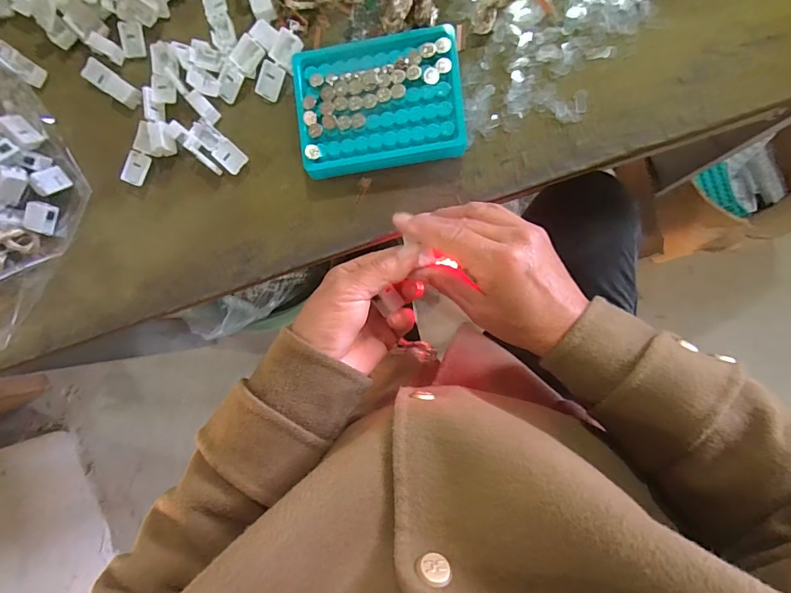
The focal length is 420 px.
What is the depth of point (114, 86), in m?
0.365
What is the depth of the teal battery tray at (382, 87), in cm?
33.3
